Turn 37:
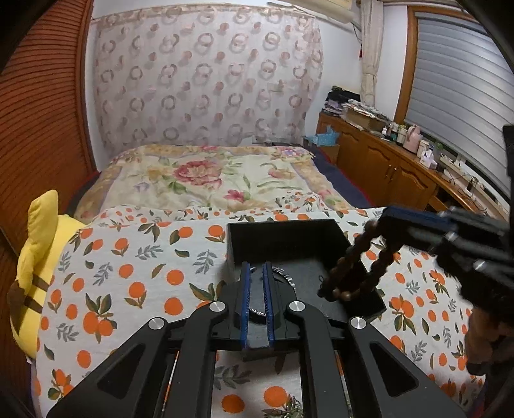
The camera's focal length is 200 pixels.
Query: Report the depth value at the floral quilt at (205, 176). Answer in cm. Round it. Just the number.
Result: 96
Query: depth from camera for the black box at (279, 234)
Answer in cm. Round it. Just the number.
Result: 22
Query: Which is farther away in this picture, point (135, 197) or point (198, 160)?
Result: point (198, 160)
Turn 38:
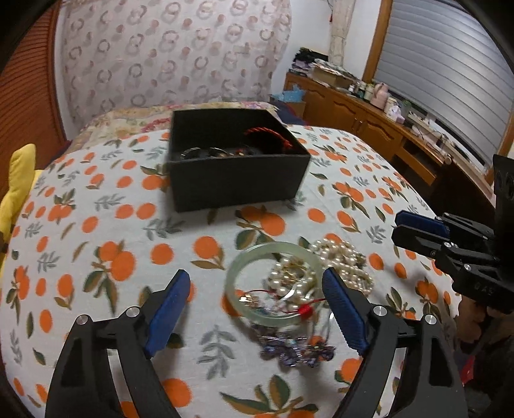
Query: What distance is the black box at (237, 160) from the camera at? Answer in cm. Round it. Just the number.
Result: 15
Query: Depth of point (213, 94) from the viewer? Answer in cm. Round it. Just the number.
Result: 173
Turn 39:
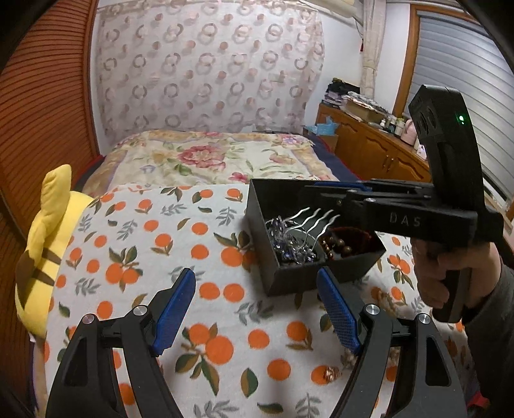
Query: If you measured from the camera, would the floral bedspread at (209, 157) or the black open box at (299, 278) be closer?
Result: black open box
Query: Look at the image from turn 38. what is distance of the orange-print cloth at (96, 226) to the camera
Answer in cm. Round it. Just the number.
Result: 15
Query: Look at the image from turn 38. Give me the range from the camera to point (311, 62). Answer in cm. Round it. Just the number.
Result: 152
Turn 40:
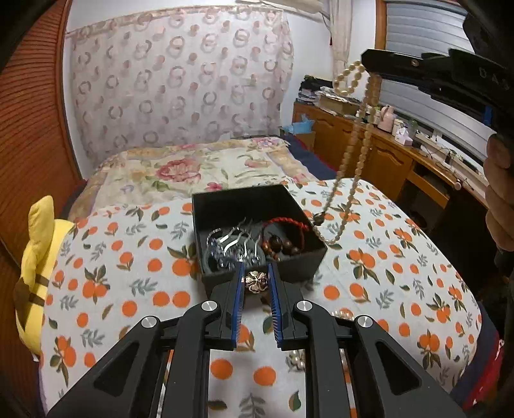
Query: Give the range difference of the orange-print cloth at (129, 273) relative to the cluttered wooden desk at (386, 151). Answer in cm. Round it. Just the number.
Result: -95
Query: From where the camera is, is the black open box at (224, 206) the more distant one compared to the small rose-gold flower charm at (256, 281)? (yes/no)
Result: Yes
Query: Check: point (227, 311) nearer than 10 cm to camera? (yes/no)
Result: Yes
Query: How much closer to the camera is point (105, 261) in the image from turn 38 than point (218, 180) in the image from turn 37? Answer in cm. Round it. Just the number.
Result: 82
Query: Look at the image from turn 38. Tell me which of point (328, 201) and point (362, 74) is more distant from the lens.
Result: point (362, 74)
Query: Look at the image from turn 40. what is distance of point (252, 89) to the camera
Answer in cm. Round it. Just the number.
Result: 175
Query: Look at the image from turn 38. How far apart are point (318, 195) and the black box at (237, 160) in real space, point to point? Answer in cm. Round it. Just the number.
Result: 12
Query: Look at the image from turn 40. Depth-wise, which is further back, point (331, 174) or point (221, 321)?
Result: point (331, 174)
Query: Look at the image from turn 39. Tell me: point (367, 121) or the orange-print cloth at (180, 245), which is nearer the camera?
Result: orange-print cloth at (180, 245)
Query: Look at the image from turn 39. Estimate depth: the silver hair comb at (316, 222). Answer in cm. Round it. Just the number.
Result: 26
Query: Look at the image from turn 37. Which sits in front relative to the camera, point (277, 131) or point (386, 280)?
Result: point (386, 280)
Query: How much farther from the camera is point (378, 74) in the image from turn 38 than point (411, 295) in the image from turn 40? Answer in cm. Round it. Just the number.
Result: 106
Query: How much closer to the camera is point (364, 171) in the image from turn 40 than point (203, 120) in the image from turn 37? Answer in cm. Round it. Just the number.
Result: 33
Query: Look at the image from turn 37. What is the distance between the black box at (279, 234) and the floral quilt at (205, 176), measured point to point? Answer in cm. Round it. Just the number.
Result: 82
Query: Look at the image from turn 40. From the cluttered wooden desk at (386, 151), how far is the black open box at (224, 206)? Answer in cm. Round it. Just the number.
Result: 142
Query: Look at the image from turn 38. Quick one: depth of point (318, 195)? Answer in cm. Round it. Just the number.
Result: 23
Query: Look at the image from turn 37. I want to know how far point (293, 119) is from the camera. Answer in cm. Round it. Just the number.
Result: 191
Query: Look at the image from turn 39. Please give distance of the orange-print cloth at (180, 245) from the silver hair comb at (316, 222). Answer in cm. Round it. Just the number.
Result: 18
